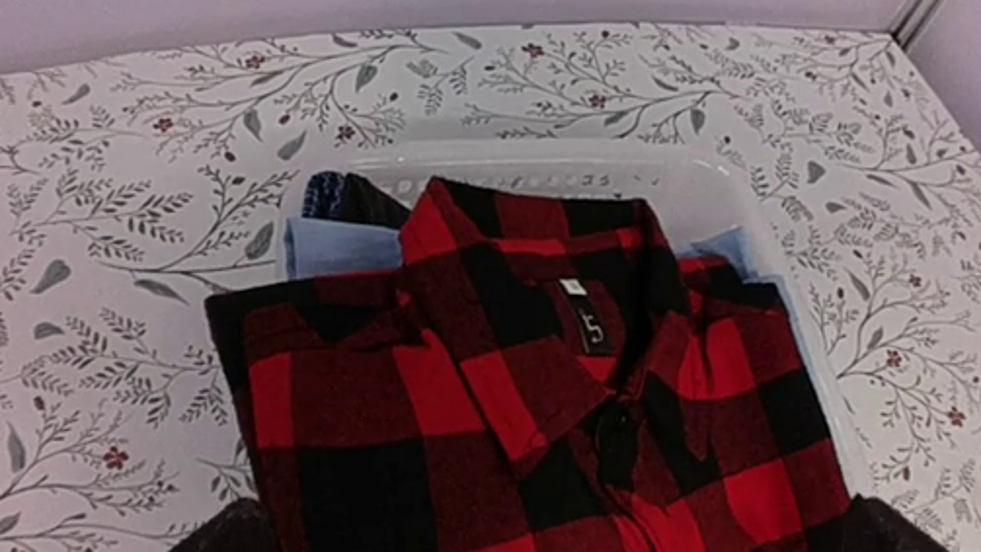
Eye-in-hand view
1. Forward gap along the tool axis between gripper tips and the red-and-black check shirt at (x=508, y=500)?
7.7 cm
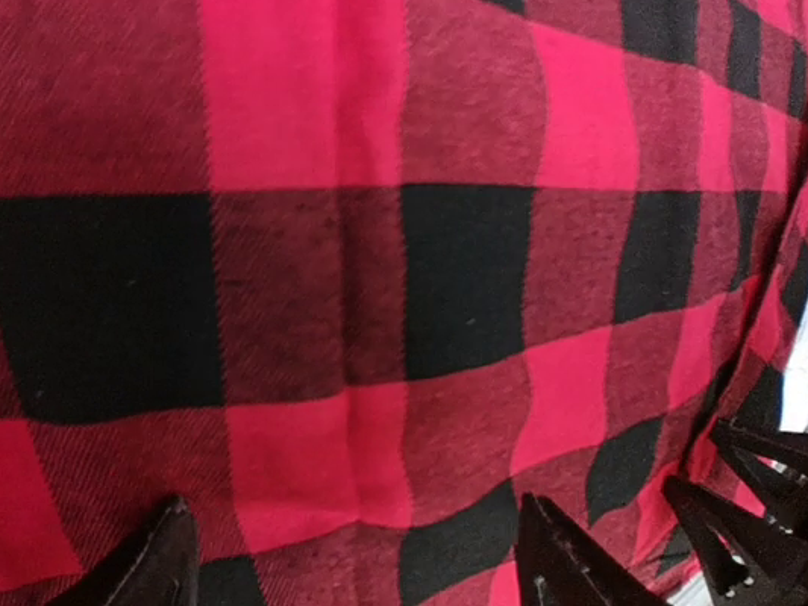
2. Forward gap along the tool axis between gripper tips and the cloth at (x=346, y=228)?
2.7 cm
